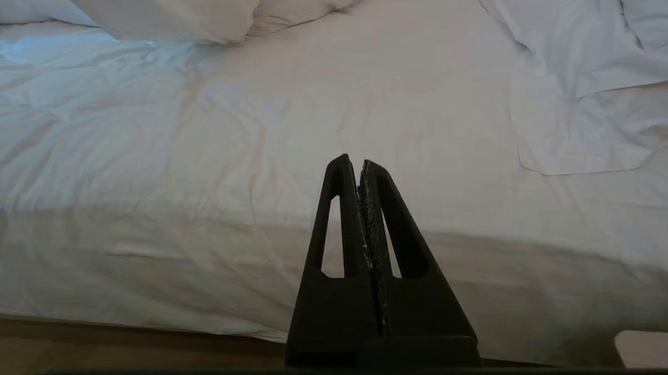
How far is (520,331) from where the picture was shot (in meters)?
0.39

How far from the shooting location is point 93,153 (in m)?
0.42

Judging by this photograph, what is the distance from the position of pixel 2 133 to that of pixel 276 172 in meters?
0.37

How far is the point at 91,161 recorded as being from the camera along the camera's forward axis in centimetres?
41.2

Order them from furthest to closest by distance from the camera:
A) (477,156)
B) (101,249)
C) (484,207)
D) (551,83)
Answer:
(551,83) → (101,249) → (477,156) → (484,207)

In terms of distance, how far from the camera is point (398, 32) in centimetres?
65.0

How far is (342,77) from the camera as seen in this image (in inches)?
20.57

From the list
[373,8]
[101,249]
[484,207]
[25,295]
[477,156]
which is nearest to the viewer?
[484,207]

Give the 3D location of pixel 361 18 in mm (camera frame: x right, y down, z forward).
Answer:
(55, -348, 717)

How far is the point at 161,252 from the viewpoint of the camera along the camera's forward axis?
0.40 metres

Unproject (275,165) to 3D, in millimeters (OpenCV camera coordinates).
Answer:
(-66, -24, 392)

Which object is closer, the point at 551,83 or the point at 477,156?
the point at 477,156

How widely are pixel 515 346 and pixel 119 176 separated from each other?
0.50 m

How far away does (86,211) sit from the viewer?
393mm

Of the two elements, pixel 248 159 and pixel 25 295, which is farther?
pixel 25 295

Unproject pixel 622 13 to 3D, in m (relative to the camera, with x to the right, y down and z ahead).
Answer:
(0.337, -0.204, 0.408)

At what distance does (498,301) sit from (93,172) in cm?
47.3

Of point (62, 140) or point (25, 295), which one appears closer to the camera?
point (62, 140)

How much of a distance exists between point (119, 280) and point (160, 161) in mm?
168

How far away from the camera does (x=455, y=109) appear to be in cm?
43.9

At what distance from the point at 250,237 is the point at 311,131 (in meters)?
0.14

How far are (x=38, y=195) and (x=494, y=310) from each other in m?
0.53

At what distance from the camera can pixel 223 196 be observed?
37.6 centimetres
